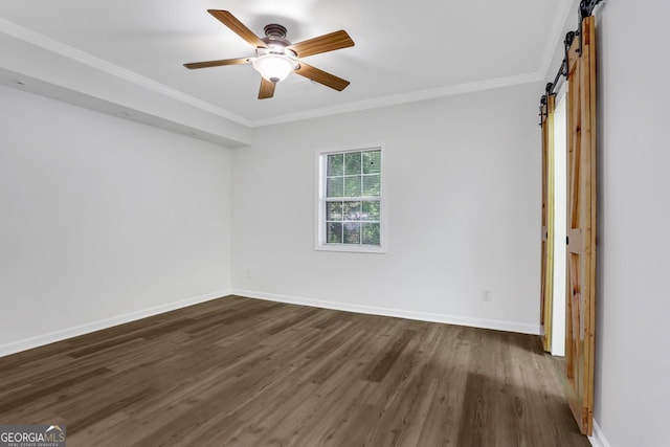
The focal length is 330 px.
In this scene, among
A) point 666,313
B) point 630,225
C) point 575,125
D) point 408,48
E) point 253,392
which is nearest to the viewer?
point 666,313

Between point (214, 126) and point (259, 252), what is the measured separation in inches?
76.1

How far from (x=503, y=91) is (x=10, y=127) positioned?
4.78 metres

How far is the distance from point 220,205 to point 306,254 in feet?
5.38

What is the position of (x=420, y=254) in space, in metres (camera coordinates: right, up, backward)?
(1.02, -0.38, -3.95)

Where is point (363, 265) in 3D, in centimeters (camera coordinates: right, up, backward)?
(38, -55, -430)

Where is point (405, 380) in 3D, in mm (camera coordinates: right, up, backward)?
(525, -1167, -2453)

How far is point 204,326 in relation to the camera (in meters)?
3.74

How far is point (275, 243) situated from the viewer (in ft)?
16.2

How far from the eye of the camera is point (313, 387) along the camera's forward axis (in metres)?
2.35

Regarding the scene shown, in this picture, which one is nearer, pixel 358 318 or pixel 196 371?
pixel 196 371

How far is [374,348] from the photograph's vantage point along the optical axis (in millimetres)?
3102

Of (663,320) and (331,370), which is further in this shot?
(331,370)

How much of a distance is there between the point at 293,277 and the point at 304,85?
2.60 meters

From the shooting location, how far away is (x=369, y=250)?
424 cm

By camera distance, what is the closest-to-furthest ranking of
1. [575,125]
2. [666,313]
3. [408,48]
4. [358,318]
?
1. [666,313]
2. [575,125]
3. [408,48]
4. [358,318]

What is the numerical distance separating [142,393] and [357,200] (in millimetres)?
3107

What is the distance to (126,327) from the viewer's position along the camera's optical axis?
12.1 ft

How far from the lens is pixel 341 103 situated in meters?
4.32

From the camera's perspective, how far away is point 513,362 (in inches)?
109

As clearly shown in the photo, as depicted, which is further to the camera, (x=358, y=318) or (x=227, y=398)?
(x=358, y=318)

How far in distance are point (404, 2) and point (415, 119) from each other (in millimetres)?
1768

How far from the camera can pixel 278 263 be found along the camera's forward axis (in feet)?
16.1
